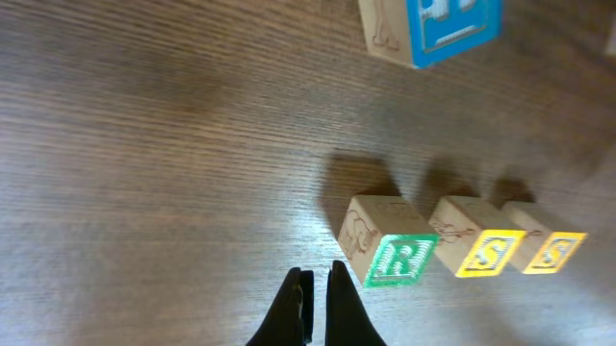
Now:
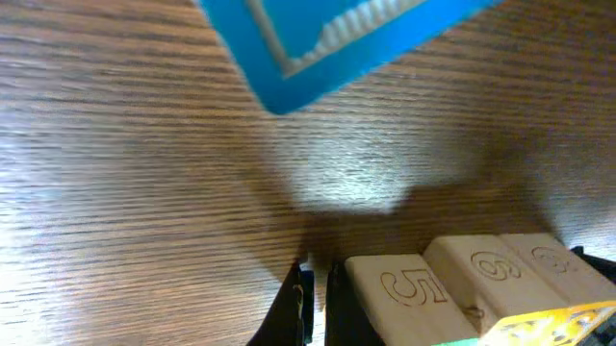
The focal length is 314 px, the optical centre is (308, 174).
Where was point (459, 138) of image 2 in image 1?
[461, 126]
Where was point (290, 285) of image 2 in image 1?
on the gripper
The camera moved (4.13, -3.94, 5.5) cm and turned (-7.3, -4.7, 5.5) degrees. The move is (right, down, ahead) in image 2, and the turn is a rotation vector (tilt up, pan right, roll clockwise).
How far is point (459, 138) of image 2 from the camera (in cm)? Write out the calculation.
Same point in image 1: (461, 126)
Lens distortion: small
Corrected for the turn = (461, 126) rotated by (7.3, 4.7, -5.5) degrees = (492, 64)
Shift in y = 64 − 138 = -74 px
Pixels from centre = 64 − 174 = -110 px
Depth = (focal length × move down − pixels from centre × move ahead) ÷ shift = (314 × (-3.94) − (-110) × 5.5) ÷ (-74) = (-1237.16 − (-605)) ÷ (-74) = -632.16 ÷ (-74) = 8.5 cm
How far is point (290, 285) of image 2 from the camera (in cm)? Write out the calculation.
Same point in image 1: it moves with the camera, so can't triangulate
Depth ≈ 8.0 cm
